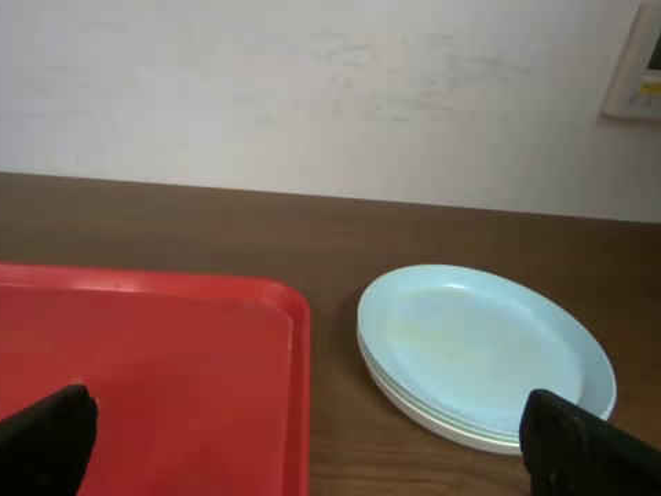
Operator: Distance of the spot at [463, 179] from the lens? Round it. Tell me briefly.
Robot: From the viewpoint of this photo, the spot at [463, 179] is 25 inches away.
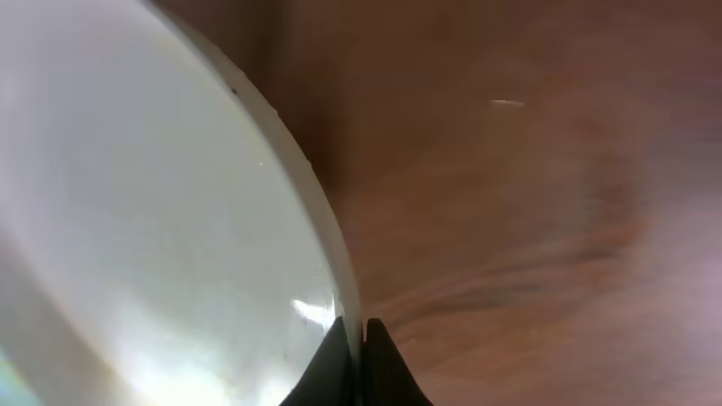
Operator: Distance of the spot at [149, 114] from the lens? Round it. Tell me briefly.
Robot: From the viewpoint of this photo, the spot at [149, 114] is 4 inches away.
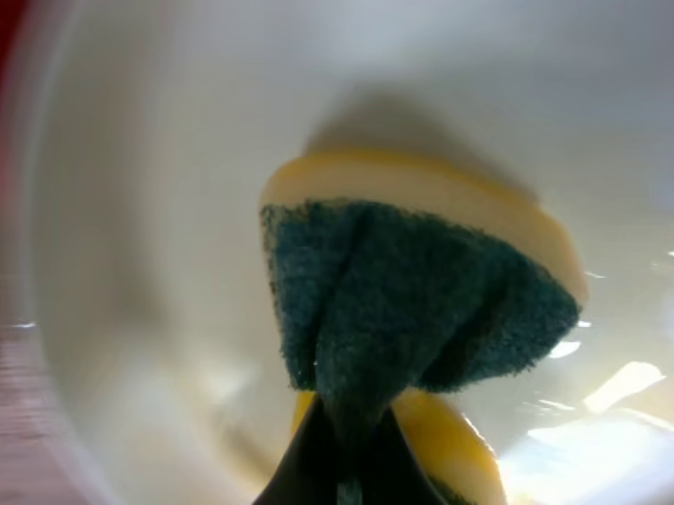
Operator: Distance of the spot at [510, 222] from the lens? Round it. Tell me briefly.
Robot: From the viewpoint of this photo, the spot at [510, 222] is 4 inches away.
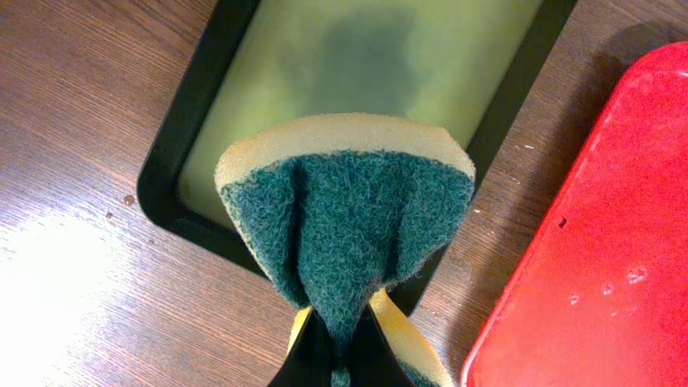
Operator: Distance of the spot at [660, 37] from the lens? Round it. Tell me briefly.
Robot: From the viewpoint of this photo, the spot at [660, 37] is 9 inches away.
